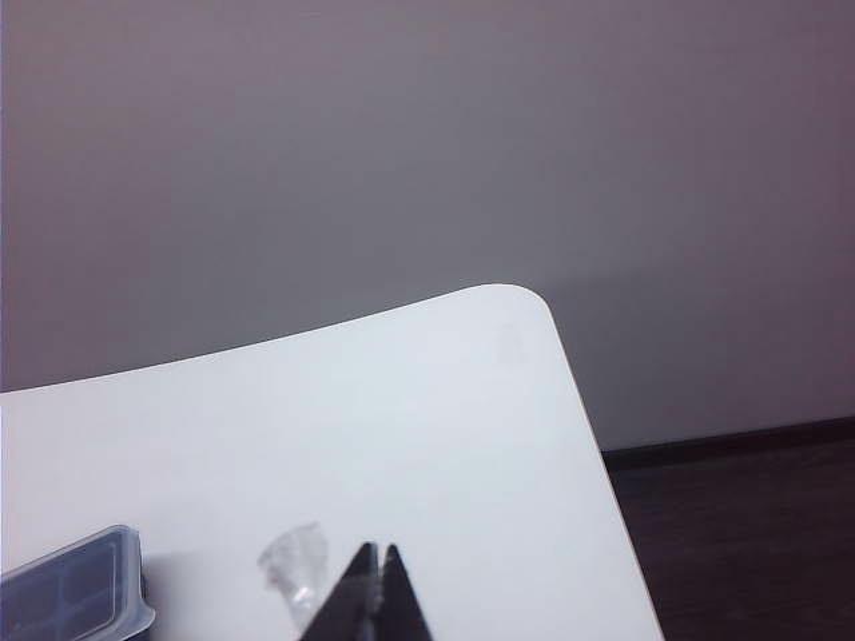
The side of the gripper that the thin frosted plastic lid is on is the left.
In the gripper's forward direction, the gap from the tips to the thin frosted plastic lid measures 117 mm.
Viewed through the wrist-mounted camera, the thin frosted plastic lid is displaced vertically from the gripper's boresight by 187 mm down.
